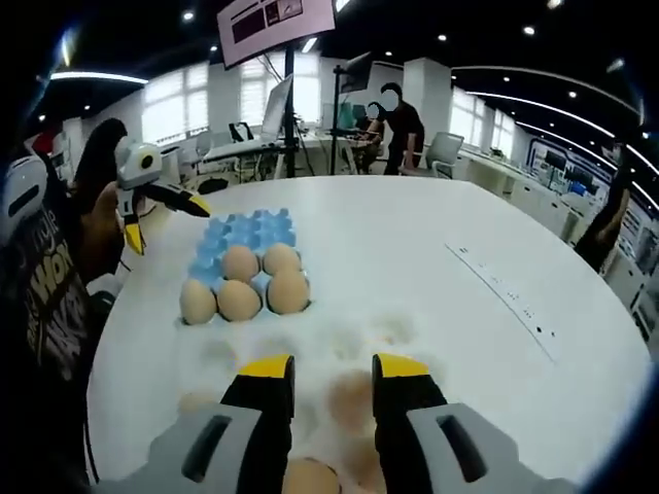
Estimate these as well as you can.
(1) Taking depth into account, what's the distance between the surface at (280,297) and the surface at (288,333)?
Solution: About 36 mm.
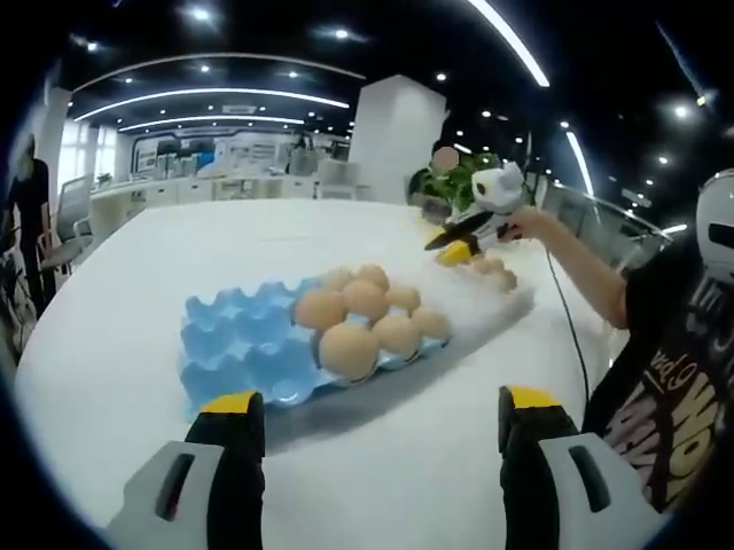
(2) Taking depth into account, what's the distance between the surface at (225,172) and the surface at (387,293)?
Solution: About 2800 mm.
